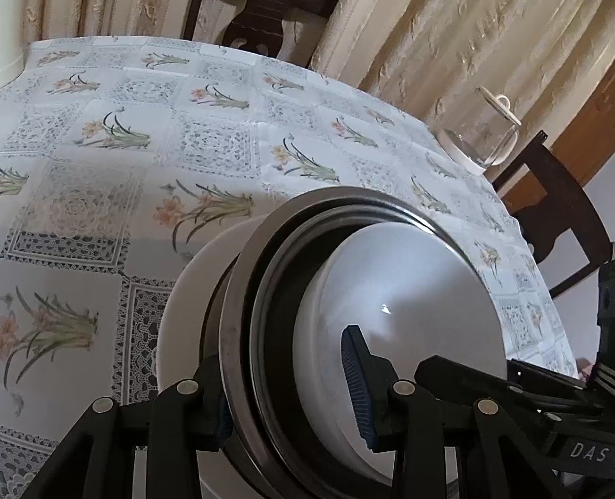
> Distance of the steel bowl near (238,314) from the lens? Use meters.
0.089 m
> Can you tell me which is farther away, point (199,374) or point (256,176)?
point (256,176)
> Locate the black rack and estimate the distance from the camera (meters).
black rack not visible
